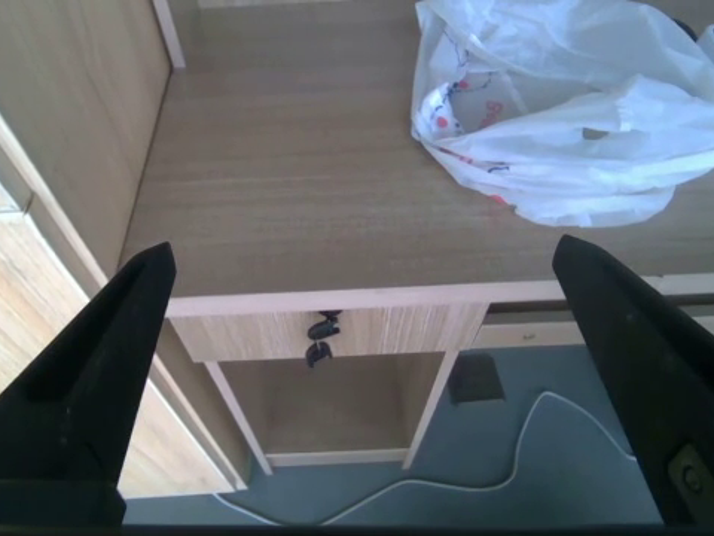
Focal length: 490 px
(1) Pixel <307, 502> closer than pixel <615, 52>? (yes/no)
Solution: no
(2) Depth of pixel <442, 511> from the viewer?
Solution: about 94.9 cm
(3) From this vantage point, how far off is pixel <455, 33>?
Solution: about 53.0 cm
